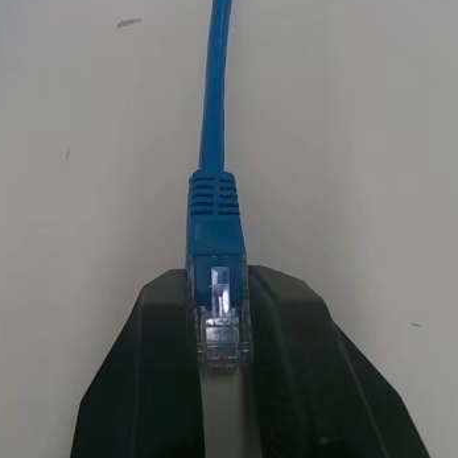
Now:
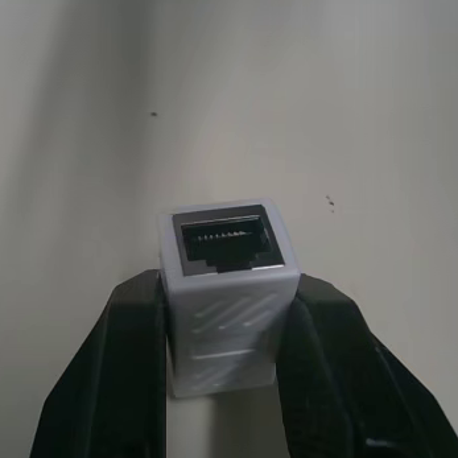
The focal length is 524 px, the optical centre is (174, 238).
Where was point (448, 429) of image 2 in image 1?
on the gripper
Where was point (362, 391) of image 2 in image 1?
on the gripper
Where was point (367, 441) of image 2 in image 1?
on the gripper
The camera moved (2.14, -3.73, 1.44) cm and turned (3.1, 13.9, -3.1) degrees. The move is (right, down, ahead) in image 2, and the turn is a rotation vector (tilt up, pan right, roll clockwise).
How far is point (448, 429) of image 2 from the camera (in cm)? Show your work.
In image 1: it moves with the camera, so can't triangulate
Depth by eye ~ 6.2 cm
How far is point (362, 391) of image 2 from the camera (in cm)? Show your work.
In image 1: it moves with the camera, so can't triangulate
Depth by eye ~ 6.5 cm
